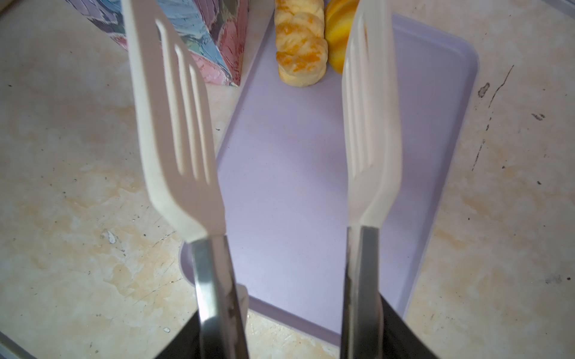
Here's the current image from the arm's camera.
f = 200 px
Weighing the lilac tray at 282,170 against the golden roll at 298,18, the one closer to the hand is the lilac tray.
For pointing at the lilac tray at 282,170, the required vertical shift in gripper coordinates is down.
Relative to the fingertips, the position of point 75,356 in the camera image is lower.
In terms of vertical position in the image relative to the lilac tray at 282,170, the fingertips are further down.
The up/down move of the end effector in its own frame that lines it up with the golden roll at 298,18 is 13.2 cm up.
